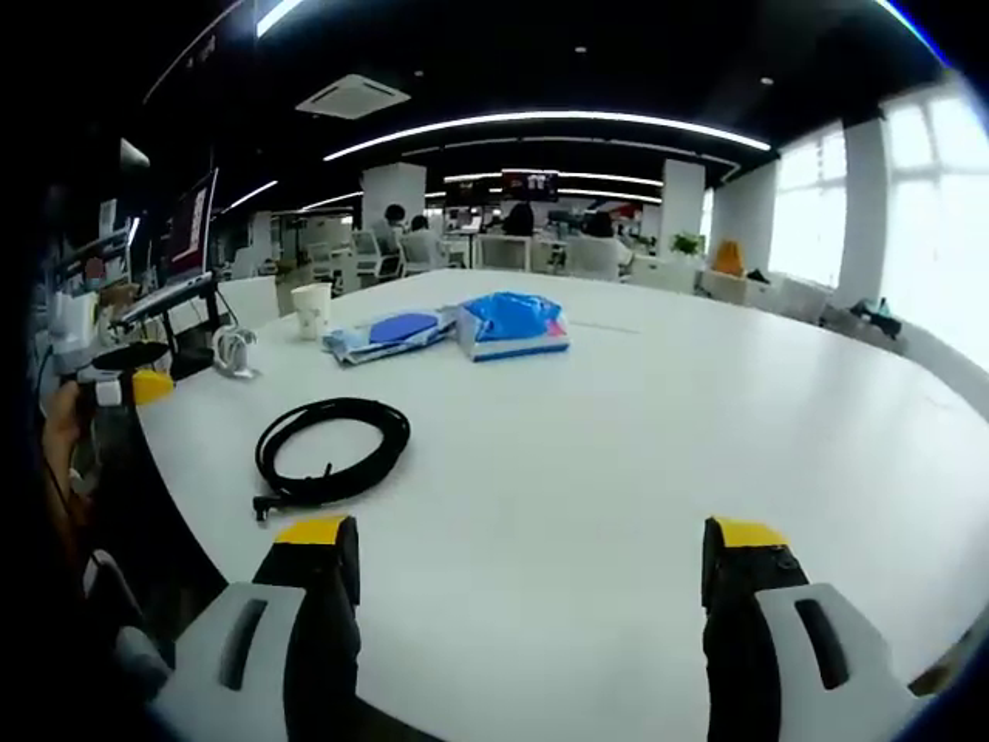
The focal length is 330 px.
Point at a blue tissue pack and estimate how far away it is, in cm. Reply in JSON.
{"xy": [502, 323], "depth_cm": 40.7}
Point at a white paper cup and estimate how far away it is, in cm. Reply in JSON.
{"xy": [311, 300], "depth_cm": 44.0}
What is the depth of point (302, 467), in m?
0.21
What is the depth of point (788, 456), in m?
0.23
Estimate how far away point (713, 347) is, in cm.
50.5
